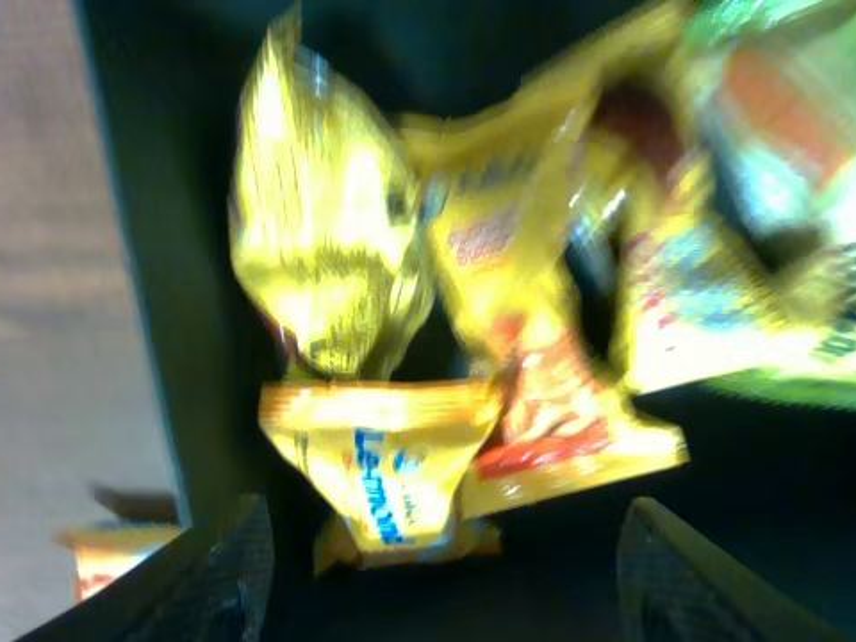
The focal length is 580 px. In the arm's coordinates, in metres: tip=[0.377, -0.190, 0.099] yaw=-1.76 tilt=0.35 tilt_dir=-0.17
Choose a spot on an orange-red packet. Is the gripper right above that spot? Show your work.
Orange-red packet: at (541, 402)
Going straight down, the gripper lands at: (440, 416)
Offset right in the picture ≈ 0.026 m
Offset up in the picture ≈ 0.006 m
Picture right, in the arm's axes = (cos(yaw), sin(yaw)) = (cos(-1.76), sin(-1.76)) = (-0.188, -0.982)
Picture up, in the arm's axes = (-sin(yaw), cos(yaw)) = (0.982, -0.188)
Move = offset right × picture right + offset up × picture up = 0.026 × (-0.188, -0.982) + 0.006 × (0.982, -0.188) = (0.001, -0.027) m
New position = tip + move = (0.377, -0.190) + (0.001, -0.027) = (0.378, -0.217) m
Distance to move = √(0.001² + (-0.027)²) = 0.027 m
Lined up (within 0.02 m)? 0.027 ≥ 0.02, so no
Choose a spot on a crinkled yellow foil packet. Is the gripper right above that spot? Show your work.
Crinkled yellow foil packet: at (327, 232)
Going straight down, the gripper lands at: (440, 416)
Offset right in the picture ≈ -0.034 m
Offset up in the picture ≈ 0.050 m
Picture right, in the arm's axes = (cos(yaw), sin(yaw)) = (cos(-1.76), sin(-1.76)) = (-0.188, -0.982)
Picture up, in the arm's axes = (-sin(yaw), cos(yaw)) = (0.982, -0.188)
Move = offset right × picture right + offset up × picture up = -0.034 × (-0.188, -0.982) + 0.050 × (0.982, -0.188) = (0.055, 0.024) m
New position = tip + move = (0.377, -0.190) + (0.055, 0.024) = (0.432, -0.166) m
Distance to move = √(0.055² + 0.024²) = 0.060 m
Lined up (within 0.02 m)? 0.060 ≥ 0.02, so no
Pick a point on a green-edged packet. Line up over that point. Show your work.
Green-edged packet: at (785, 232)
Going straight down, the gripper lands at: (440, 416)
Offset right in the picture ≈ 0.102 m
Offset up in the picture ≈ 0.052 m
Picture right, in the arm's axes = (cos(yaw), sin(yaw)) = (cos(-1.76), sin(-1.76)) = (-0.188, -0.982)
Picture up, in the arm's axes = (-sin(yaw), cos(yaw)) = (0.982, -0.188)
Move = offset right × picture right + offset up × picture up = 0.102 × (-0.188, -0.982) + 0.052 × (0.982, -0.188) = (0.032, -0.110) m
New position = tip + move = (0.377, -0.190) + (0.032, -0.110) = (0.409, -0.300) m
Distance to move = √(0.032² + (-0.110)²) = 0.115 m
Lined up before the move (within 0.02 m)? 0.115 ≥ 0.02, so no
